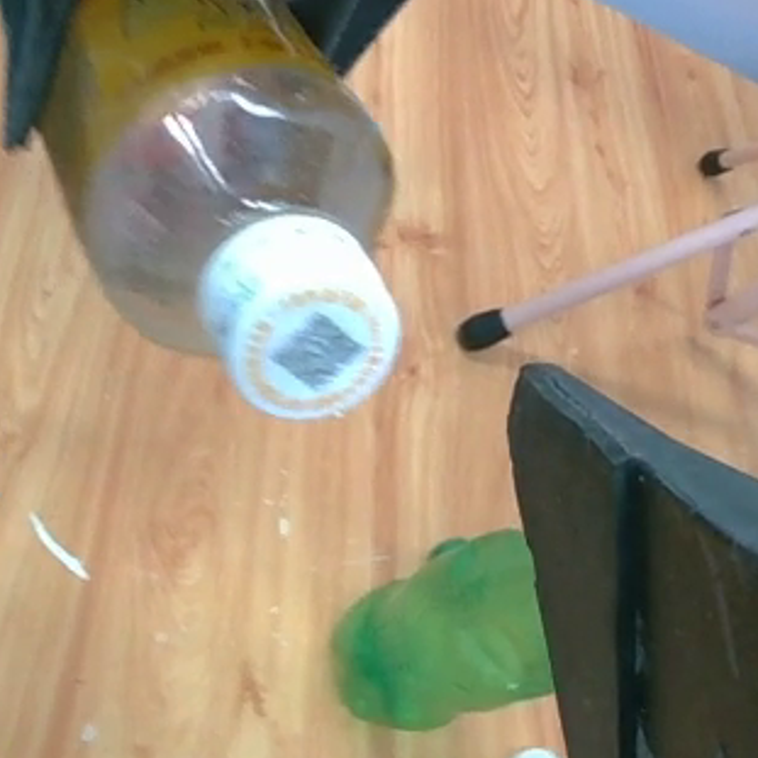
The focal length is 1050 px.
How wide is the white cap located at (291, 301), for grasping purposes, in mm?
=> 29
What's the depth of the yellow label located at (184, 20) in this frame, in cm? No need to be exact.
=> 22
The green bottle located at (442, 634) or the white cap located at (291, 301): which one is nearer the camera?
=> white cap
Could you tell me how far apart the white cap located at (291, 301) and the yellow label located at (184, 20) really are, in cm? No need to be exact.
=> 8
